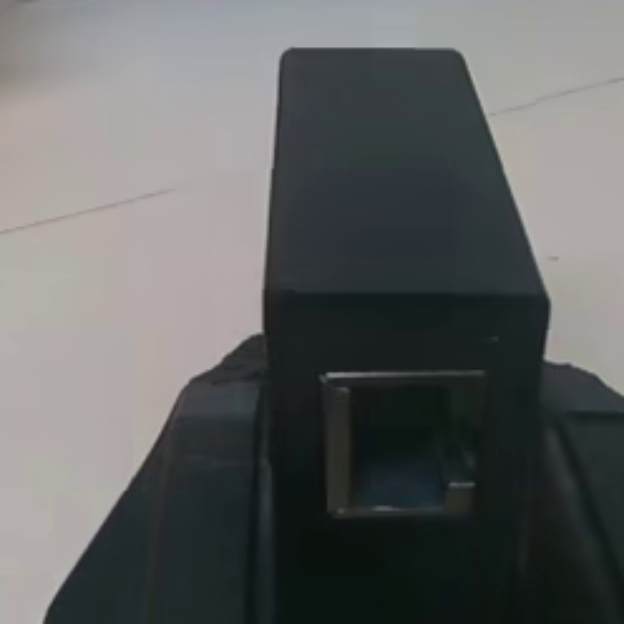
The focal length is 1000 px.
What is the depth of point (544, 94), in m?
0.207
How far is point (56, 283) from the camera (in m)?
0.170
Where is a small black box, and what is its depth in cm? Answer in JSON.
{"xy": [408, 308], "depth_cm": 6.9}
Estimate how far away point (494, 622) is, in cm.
7.9
